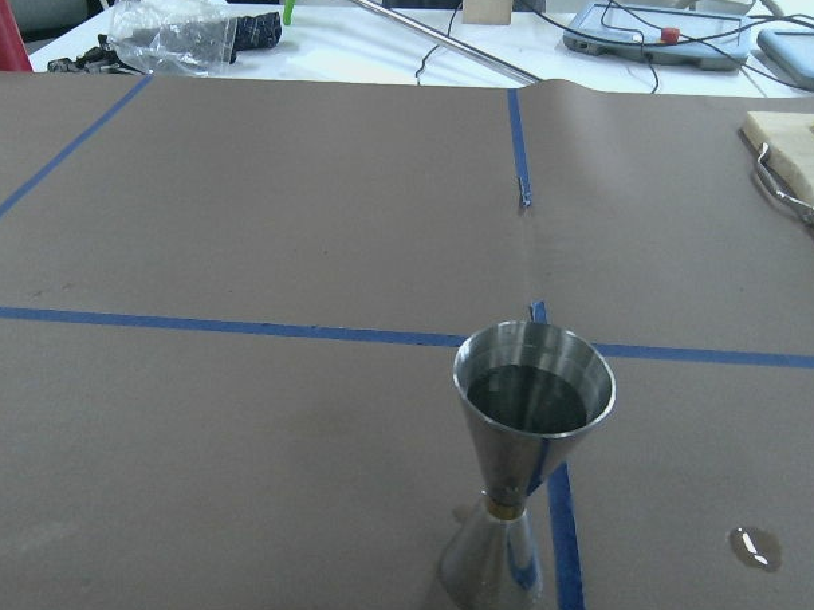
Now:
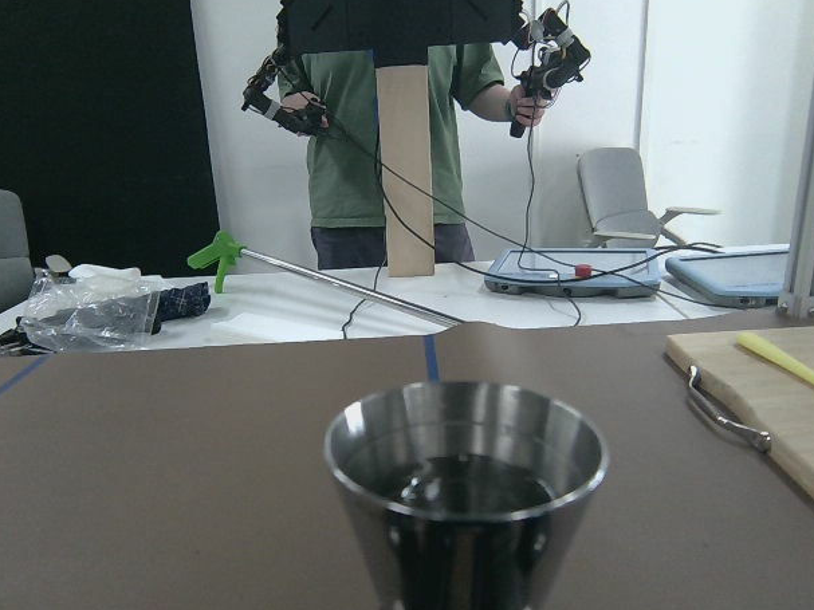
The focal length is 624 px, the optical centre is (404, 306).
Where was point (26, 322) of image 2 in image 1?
[111, 40]
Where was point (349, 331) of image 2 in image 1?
[422, 79]
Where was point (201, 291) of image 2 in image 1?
[273, 22]
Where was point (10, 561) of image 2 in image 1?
[177, 245]
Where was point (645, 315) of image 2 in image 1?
[724, 90]
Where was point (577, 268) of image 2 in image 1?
[664, 32]
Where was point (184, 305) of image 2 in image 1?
[256, 35]
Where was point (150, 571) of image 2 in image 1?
[292, 263]
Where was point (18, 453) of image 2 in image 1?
[155, 163]
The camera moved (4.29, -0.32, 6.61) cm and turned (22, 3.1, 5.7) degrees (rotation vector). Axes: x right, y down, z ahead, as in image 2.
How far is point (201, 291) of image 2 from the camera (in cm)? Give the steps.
In image 1: (273, 22)
Lens distortion: small
Corrected for the turn = (273, 22) rotated by (-22, -3.1, -5.7) degrees = (236, 291)
Shift in x = 236 - 201 = 35 px
Pixels from centre = 236 - 404 = -168 px
Depth = (focal length * move right - pixels from centre * move ahead) / shift = (624 * 4.29 - (-168) * 6.61) / 35 = (2676.96 - (-1110.48)) / 35 = 3787.44 / 35 = 108.2 cm
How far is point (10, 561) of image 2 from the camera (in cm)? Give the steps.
In image 1: (177, 245)
Lens distortion: small
Corrected for the turn = (177, 245) rotated by (-22, -3.1, -5.7) degrees = (134, 518)
Shift in x = 134 - 10 = 124 px
Pixels from centre = 134 - 404 = -270 px
Depth = (focal length * move right - pixels from centre * move ahead) / shift = (624 * 4.29 - (-270) * 6.61) / 124 = (2676.96 - (-1784.7)) / 124 = 4461.66 / 124 = 36.0 cm
